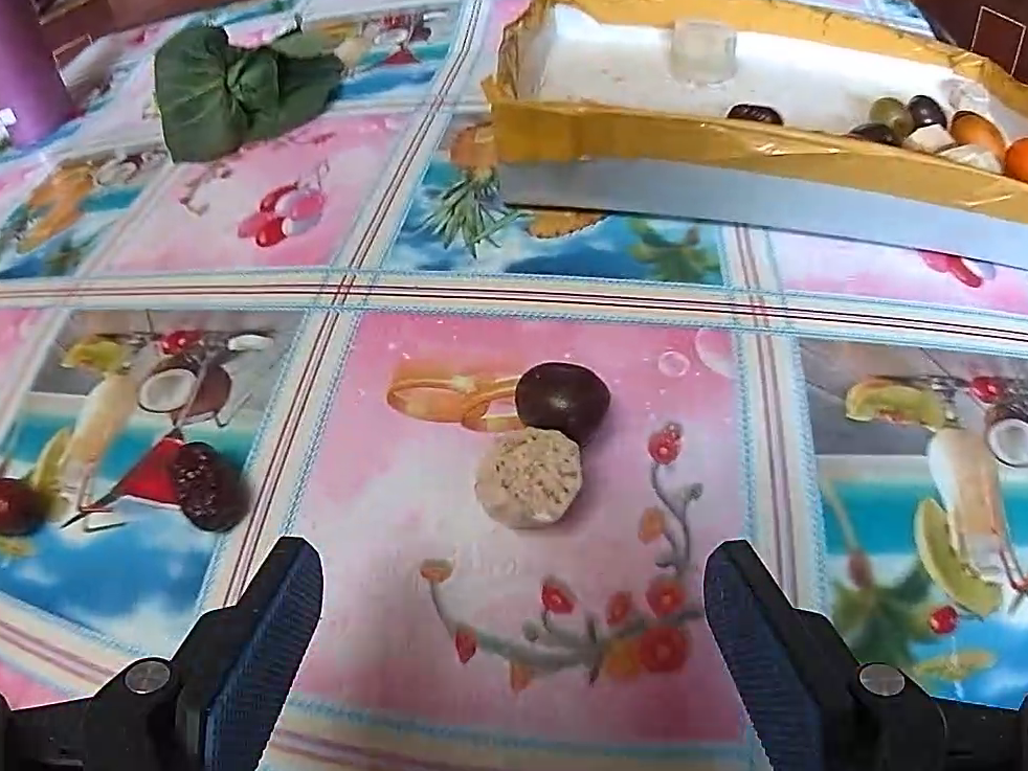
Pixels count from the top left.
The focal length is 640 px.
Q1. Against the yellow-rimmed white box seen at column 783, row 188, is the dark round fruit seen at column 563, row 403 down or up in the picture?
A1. down

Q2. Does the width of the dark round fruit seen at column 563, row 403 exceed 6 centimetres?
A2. No.

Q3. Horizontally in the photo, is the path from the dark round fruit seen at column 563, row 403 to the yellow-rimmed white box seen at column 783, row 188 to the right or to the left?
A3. right

